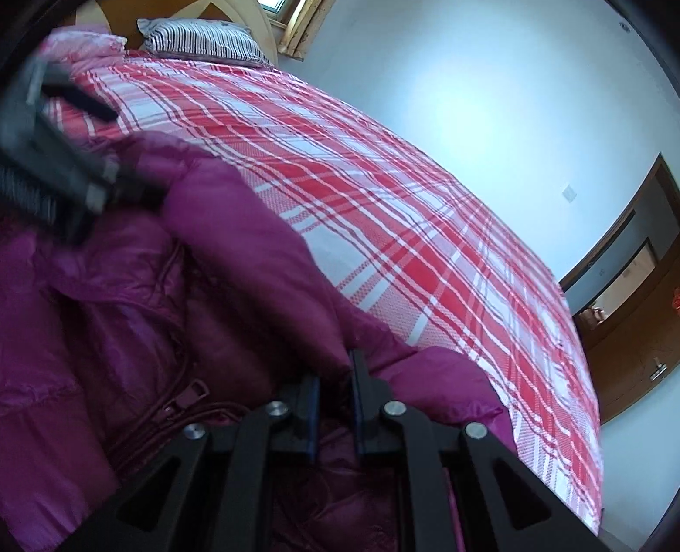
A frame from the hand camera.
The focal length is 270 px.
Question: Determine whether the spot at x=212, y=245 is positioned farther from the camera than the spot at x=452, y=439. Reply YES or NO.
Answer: YES

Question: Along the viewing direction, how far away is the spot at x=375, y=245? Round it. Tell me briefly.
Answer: 21 centimeters, roughly.

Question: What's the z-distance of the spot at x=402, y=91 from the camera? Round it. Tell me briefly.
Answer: Roughly 155 centimeters from the viewpoint.

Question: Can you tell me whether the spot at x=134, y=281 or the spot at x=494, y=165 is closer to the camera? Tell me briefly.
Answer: It looks like the spot at x=134, y=281 is nearer.

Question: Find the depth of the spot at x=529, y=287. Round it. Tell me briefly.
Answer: About 43 centimeters.

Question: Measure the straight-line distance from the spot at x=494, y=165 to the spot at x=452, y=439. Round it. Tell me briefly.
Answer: Around 194 centimeters, point to point.

